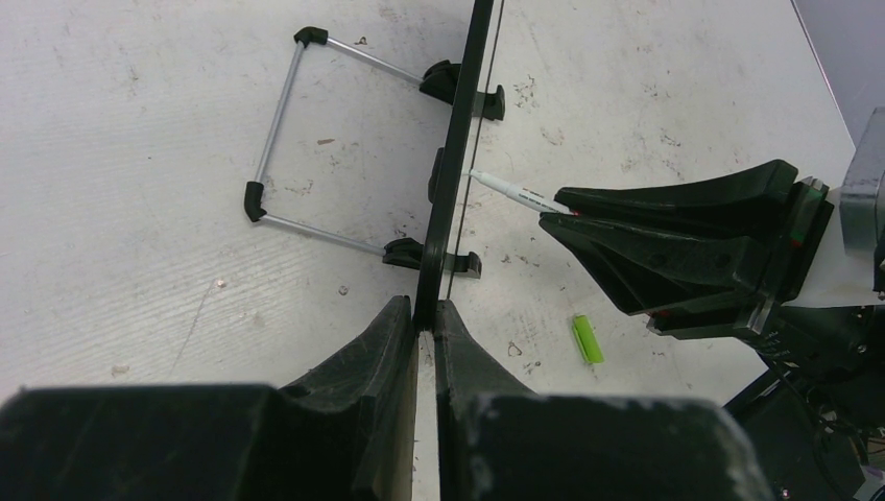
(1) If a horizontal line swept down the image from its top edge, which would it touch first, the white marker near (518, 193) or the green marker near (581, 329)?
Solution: the white marker
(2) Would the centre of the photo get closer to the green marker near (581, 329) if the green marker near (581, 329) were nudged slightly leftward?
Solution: yes
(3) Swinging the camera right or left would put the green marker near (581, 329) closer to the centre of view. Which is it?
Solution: right
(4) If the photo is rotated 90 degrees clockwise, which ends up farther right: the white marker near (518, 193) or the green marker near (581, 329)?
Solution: the white marker
